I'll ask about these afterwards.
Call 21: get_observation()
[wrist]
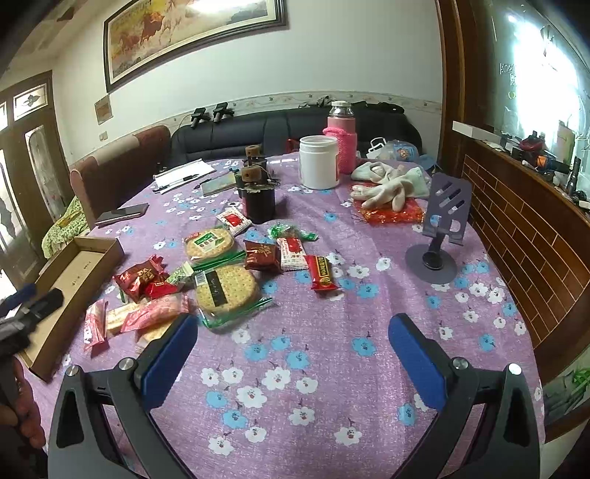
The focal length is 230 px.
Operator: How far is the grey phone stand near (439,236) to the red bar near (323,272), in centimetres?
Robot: roughly 16.5 centimeters
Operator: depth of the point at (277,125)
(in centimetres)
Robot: Close to 134.9 centimeters.
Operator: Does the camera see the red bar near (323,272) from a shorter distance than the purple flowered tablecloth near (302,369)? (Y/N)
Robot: N.
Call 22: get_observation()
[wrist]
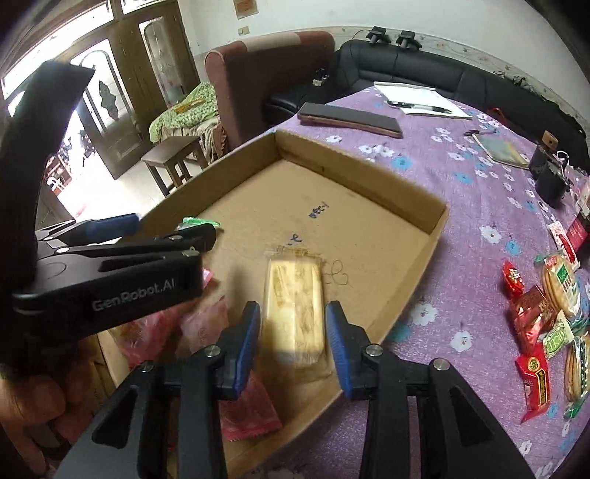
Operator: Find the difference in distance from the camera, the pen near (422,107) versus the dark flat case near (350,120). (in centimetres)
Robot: By about 5.2 centimeters.
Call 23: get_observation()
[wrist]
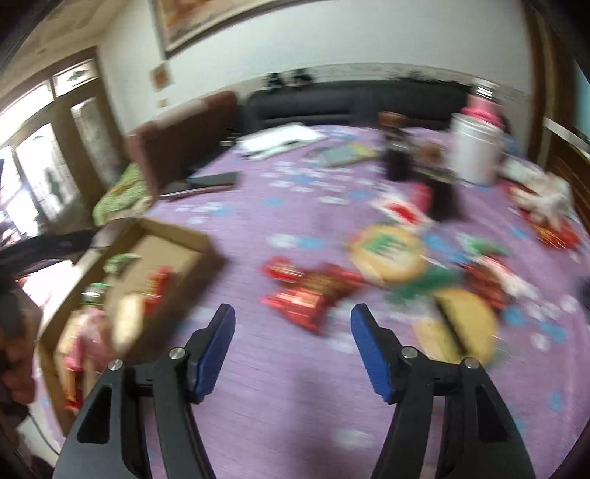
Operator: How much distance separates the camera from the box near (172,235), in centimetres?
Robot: Maybe 29.5 centimeters.
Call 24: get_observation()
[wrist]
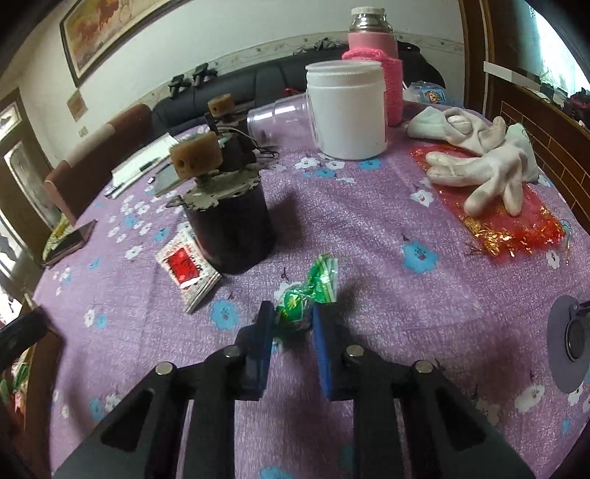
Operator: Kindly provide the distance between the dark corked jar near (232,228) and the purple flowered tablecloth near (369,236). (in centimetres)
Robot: Approximately 8.6 centimeters.
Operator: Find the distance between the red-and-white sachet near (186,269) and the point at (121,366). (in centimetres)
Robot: They're about 10.4 centimeters apart.
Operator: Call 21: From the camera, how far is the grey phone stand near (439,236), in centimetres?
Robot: The grey phone stand near (439,236) sits about 25.6 centimeters away.
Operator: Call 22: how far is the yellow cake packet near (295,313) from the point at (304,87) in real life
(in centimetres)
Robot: I get 142.6 centimeters.
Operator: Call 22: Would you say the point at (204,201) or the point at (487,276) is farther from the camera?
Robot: Looks like the point at (204,201).
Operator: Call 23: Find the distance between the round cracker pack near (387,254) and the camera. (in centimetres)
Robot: Approximately 20.4 centimeters.
